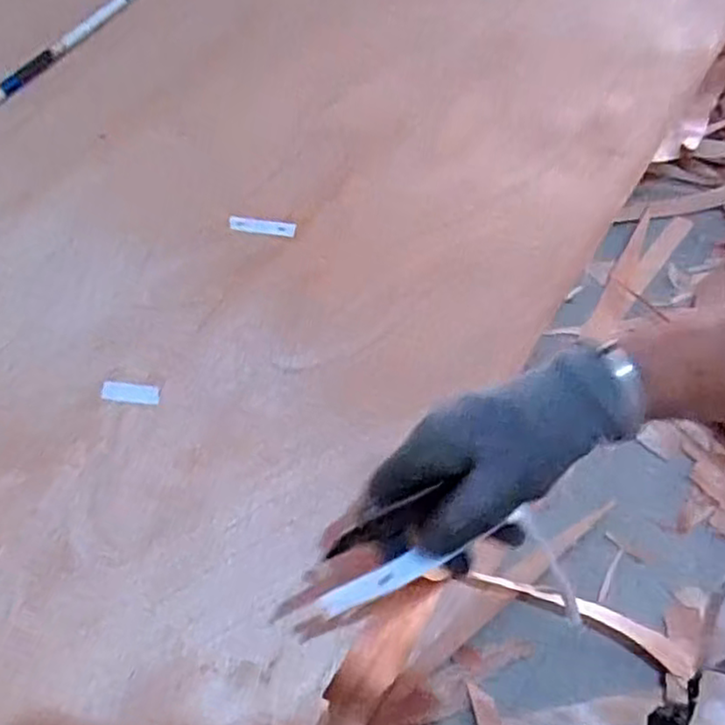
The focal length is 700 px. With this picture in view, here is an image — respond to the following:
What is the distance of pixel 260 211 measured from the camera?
0.55 meters

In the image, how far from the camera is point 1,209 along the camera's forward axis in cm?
53.7

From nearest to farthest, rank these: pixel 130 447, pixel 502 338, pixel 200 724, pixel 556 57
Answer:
pixel 200 724
pixel 130 447
pixel 502 338
pixel 556 57

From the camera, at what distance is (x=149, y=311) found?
20.21 inches

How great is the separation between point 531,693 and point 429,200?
0.89m

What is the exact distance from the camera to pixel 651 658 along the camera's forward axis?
45.04 inches

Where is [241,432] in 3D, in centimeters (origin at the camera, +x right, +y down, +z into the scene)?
(-7.9, 4.6, 45.7)

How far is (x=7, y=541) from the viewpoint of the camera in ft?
1.35

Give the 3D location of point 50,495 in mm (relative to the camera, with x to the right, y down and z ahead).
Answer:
(-192, 82, 430)

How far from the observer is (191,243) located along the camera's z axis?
21.47 inches

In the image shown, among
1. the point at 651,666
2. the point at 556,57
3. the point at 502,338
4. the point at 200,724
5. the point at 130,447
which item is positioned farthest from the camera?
the point at 651,666

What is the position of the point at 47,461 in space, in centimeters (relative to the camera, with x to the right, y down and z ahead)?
(-20.0, 6.3, 44.5)

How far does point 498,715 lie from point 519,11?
1.00 m

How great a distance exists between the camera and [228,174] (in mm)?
571

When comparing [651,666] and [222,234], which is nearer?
[222,234]

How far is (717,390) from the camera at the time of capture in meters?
0.33

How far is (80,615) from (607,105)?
1.942ft

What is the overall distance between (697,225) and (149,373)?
1.57m

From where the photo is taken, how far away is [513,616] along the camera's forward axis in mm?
1175

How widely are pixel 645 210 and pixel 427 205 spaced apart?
1.32 m

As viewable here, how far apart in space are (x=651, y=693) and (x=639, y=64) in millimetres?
943

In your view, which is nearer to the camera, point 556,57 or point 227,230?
point 227,230
